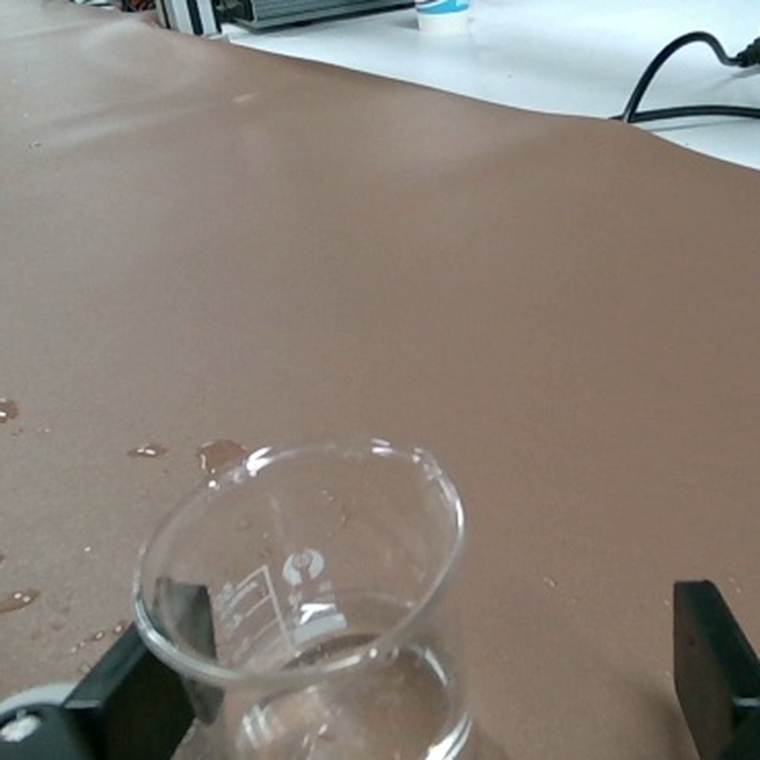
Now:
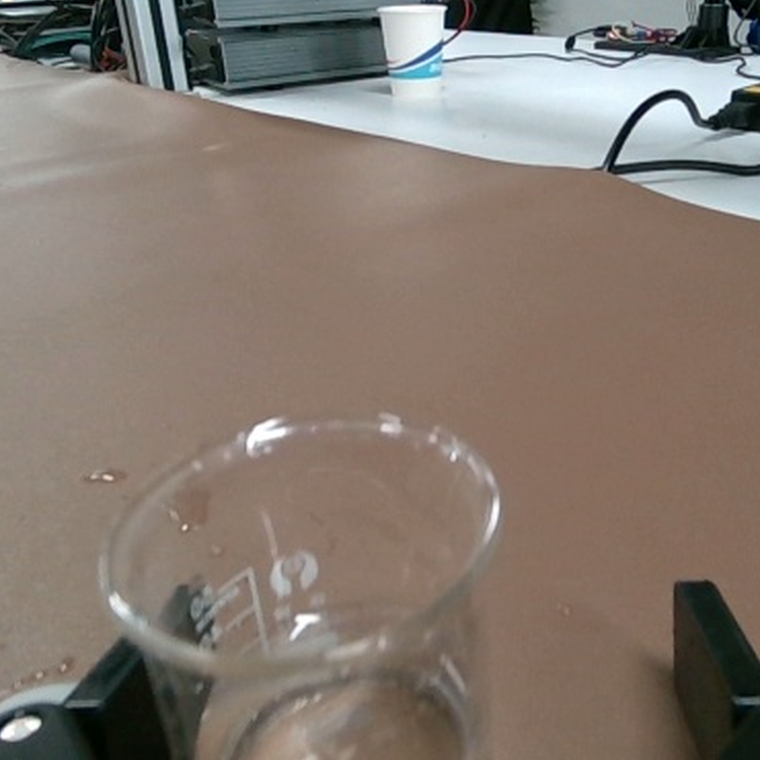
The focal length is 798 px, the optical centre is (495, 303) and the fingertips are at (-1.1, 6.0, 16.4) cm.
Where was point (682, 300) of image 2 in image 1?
[691, 266]
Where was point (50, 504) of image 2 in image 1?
[101, 477]
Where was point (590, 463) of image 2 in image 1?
[591, 442]
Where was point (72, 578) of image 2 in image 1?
[122, 549]
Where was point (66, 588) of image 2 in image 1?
[118, 558]
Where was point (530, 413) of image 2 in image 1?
[538, 391]
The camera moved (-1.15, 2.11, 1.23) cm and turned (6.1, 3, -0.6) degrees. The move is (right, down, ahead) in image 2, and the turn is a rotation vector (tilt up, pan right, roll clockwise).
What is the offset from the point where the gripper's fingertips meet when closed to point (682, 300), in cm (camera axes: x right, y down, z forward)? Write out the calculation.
In image 1: (691, 266)
Lens distortion: small
Corrected for the turn = (691, 266) rotated by (-6.1, -3, 0.6) degrees = (647, 353)
Disparity in y = 353 - 300 = 53 px
Pixels from centre = 353 - 303 = 50 px
Depth = (focal length * move down - pixels from centre * move ahead) / disparity = (798 * 2.11 - 50 * 1.23) / 53 = (1683.78 - 61.5) / 53 = 1622.28 / 53 = 30.6 cm
Right of the camera = (x - centre x) * depth / focal length = (682 - 495) * 30.6 / 798 = 7.2 cm
Down from the camera = (y - centre y) * depth / focal length = (300 - 303) * 30.6 / 798 = -0.1 cm
From the fingertips = (right, down, depth) - fingertips = (7.2, -0.1, 30.6) - (-1.1, 6.0, 16.4) = (8.3, -6.1, 14.2) cm
Is that point where the fingertips would close? no
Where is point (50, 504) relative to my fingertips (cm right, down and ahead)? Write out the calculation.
In image 1: (101, 477)
Lens distortion: small
Corrected for the turn = (101, 477) rotated by (-6.1, -3, 0.6) degrees = (32, 570)
Disparity in y = 570 - 504 = 66 px
Pixels from centre = 570 - 303 = 267 px
Depth = (focal length * move down - pixels from centre * move ahead) / disparity = (798 * 2.11 - 267 * 1.23) / 66 = (1683.78 - 328.41) / 66 = 1355.37 / 66 = 20.5 cm
Right of the camera ≈ -11.6 cm
Down from the camera ≈ 5.2 cm
From the fingertips = (right, down, depth) - fingertips = (-11.6, 5.2, 20.5) - (-1.1, 6.0, 16.4) = (-10.5, -0.8, 4.1) cm
Is that point where the fingertips would close? no
